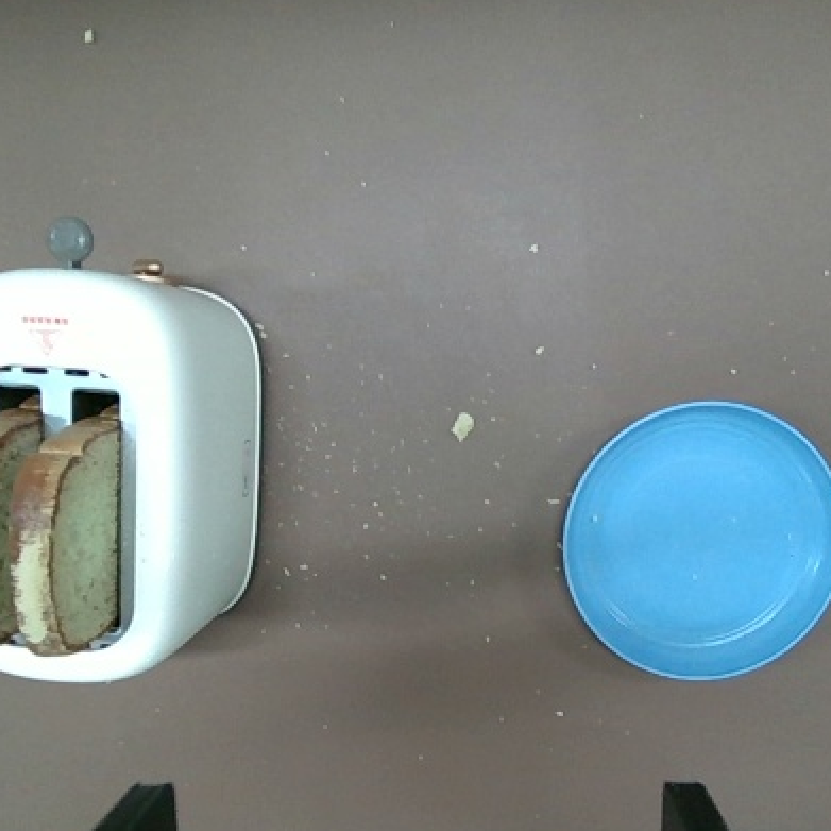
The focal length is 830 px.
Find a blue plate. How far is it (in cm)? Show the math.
Position in the image: (706, 517)
Edge pixels: (704, 402), (704, 679)
Size in pixels = 679 − 402 = 277 px
Physical size ≈ 19.7 cm
Distance from the camera = focal length × physical size ÷ size in pixels = 830 × 19.7 ÷ 277 = 59.0 cm
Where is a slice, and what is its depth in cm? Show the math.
Position in the image: (64, 513)
Edge pixels: (64, 430), (64, 653)
Size in pixels = 653 − 430 = 223 px
Physical size ≈ 10.5 cm
Distance from the camera = focal length × physical size ÷ size in pixels = 830 × 10.5 ÷ 223 = 39.1 cm
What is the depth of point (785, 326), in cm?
57.2
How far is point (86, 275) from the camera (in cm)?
42.4
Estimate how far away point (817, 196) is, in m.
0.559
